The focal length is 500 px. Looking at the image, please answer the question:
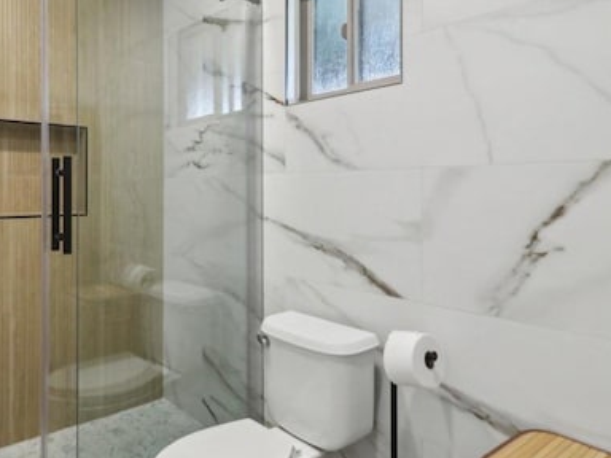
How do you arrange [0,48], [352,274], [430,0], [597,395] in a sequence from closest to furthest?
[597,395]
[430,0]
[352,274]
[0,48]

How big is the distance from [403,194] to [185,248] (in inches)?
34.8

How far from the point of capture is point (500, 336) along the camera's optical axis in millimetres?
1444

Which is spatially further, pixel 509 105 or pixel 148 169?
pixel 148 169

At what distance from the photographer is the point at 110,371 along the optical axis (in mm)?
1764

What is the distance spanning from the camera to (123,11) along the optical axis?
66.3 inches

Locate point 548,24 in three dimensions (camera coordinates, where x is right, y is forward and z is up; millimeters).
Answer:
(624, 1308, 532)

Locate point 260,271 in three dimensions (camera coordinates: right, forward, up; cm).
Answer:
(-20, 218, -18)

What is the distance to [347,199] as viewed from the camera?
1.81 m

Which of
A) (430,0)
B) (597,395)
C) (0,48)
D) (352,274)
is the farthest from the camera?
(0,48)

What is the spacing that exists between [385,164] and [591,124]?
61 centimetres

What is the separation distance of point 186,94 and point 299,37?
0.53m

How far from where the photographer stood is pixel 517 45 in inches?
53.7

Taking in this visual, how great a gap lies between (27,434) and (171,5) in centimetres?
217

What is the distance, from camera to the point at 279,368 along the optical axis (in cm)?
180

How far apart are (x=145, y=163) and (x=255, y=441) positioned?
103 cm

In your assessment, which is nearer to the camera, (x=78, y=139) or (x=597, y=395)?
(x=597, y=395)

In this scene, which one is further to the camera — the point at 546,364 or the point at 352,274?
the point at 352,274

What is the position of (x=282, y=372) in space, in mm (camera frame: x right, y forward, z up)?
(-87, 1785, -503)

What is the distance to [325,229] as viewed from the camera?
1.90 m

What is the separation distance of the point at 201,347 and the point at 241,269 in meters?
0.36

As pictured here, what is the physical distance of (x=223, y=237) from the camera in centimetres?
210

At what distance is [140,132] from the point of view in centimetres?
177
